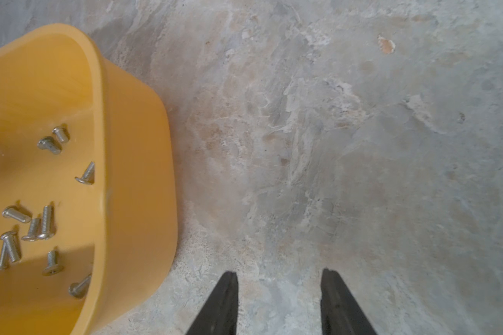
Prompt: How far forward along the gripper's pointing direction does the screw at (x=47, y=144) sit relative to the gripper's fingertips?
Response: 12.6 centimeters.

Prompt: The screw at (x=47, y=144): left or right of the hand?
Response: Left.

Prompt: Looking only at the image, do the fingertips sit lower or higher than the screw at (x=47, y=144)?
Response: Lower.

